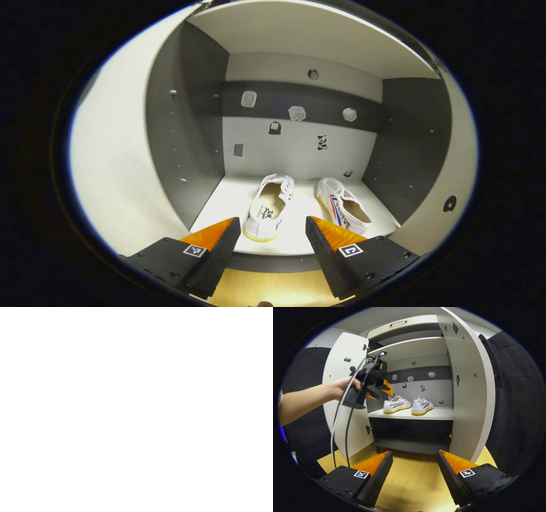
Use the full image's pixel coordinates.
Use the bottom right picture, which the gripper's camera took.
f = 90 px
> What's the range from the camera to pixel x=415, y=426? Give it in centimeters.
70.1
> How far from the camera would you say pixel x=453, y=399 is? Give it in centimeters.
49.1
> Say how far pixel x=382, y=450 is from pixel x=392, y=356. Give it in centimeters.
79.0
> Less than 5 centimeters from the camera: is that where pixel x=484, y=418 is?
nope
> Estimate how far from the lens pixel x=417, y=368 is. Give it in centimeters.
61.1
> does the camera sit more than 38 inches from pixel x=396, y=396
nope
